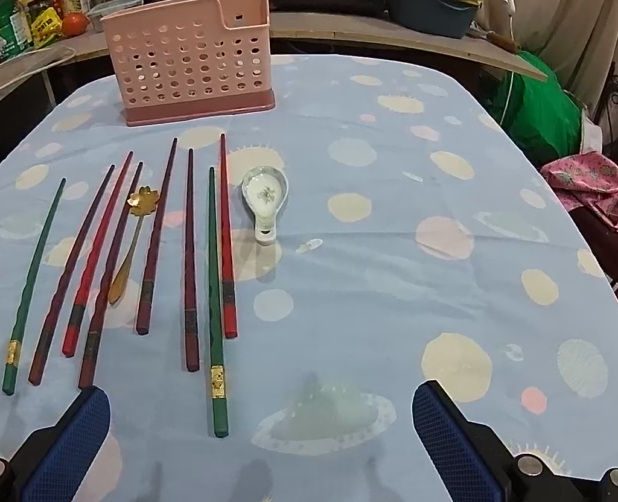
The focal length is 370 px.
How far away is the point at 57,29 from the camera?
2.414 feet

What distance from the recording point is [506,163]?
371 millimetres

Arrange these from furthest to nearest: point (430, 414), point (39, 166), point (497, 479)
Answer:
point (39, 166)
point (430, 414)
point (497, 479)

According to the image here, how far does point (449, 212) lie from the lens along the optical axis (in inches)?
11.72

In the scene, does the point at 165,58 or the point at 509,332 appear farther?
the point at 165,58

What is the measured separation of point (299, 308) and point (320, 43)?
60.7 centimetres

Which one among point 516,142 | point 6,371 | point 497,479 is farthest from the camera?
point 516,142

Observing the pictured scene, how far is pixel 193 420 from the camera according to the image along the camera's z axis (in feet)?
0.573

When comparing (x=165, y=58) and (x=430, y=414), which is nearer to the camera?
(x=430, y=414)

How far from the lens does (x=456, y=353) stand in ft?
0.689

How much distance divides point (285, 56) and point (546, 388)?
60.8cm

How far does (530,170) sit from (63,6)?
1257mm

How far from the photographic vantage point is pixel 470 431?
0.269 ft

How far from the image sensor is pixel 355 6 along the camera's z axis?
29.91 inches

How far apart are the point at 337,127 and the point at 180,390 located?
30.9cm

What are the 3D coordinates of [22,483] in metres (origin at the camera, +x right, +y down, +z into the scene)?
(-0.059, 0.048, 0.049)

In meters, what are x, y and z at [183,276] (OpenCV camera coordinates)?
(-0.084, 0.017, 0.243)

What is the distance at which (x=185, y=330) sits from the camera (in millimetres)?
210

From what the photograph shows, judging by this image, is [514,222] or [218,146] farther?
[218,146]

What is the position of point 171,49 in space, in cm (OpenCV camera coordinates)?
(-14.2, -22.5, 34.8)

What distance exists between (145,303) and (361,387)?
0.471 feet

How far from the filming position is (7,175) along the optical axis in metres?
0.341

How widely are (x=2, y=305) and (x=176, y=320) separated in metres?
0.153
